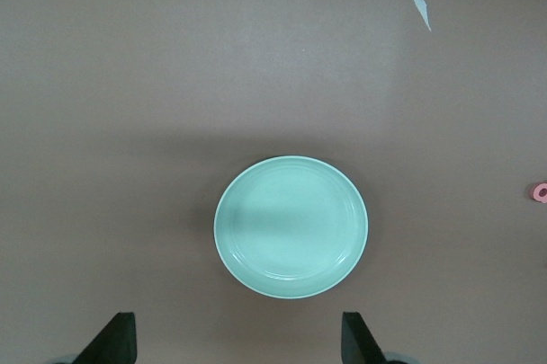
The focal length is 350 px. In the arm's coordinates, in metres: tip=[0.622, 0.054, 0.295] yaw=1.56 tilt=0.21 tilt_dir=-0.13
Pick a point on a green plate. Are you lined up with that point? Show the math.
Green plate: at (291, 229)
Spot straight below the gripper: (258, 171)
Gap right in the image ≈ 0.043 m
Gap up in the image ≈ -0.083 m
Image right, in the arm's axes = (cos(yaw), sin(yaw)) = (cos(1.56), sin(1.56)) = (0.011, 1.000)
Image up, in the arm's axes = (-sin(yaw), cos(yaw)) = (-1.000, 0.011)
Move = gap right · image right + gap up · image up = 0.043 · (0.011, 1.000) + (-0.083) · (-1.000, 0.011) = (0.083, 0.042) m
Target = tip + move = (0.622, 0.054) + (0.083, 0.042) = (0.705, 0.096) m
Distance to move = √(0.083² + 0.042²) = 0.093 m
Lined up (within 0.02 m)? 0.093 ≥ 0.02, so no
